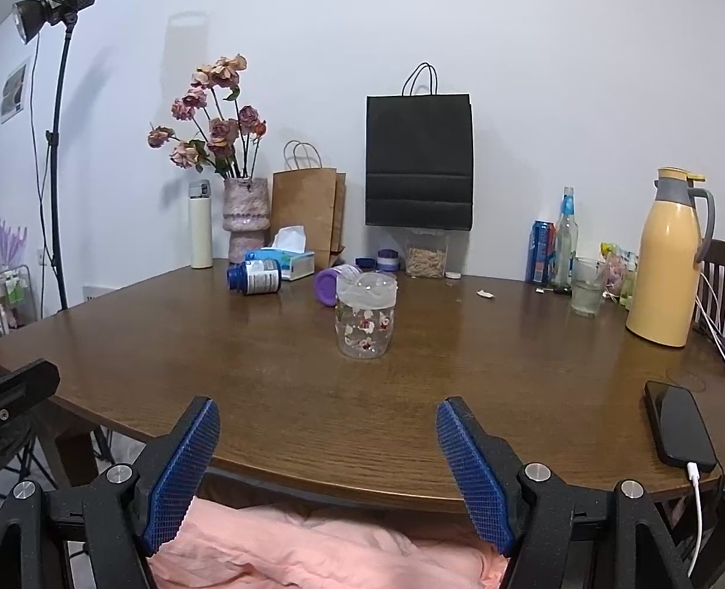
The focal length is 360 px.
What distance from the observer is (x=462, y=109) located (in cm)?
71.6

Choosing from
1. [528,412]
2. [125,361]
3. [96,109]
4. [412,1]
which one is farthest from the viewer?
[96,109]

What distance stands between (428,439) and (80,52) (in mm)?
1868

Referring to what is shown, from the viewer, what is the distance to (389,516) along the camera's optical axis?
236mm

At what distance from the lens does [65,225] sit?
117.0 centimetres

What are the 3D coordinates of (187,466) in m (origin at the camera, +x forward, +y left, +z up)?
(0.077, 0.044, -0.045)

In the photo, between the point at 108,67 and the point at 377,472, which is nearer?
the point at 377,472

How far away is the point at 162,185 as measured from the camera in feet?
3.415

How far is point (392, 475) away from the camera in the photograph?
0.231m

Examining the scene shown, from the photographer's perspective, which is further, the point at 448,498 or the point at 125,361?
the point at 125,361

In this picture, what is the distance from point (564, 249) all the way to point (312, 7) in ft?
3.175

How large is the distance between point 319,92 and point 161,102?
570 millimetres

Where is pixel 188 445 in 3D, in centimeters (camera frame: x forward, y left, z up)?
(8.0, 4.4, -3.9)

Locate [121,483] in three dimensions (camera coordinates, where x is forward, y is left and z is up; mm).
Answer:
(60, 54, -43)

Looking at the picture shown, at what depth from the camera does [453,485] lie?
0.220m

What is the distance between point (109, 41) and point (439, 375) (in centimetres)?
165.5

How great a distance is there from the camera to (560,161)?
0.809 m

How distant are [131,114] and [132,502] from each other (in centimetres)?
139.7

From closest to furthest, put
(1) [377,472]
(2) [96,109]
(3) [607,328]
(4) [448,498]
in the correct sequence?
(4) [448,498] → (1) [377,472] → (3) [607,328] → (2) [96,109]

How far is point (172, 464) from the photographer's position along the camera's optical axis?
2.75 inches

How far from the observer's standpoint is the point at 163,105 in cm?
96.4

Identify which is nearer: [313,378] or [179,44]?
[313,378]

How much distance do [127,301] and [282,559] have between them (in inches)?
22.62
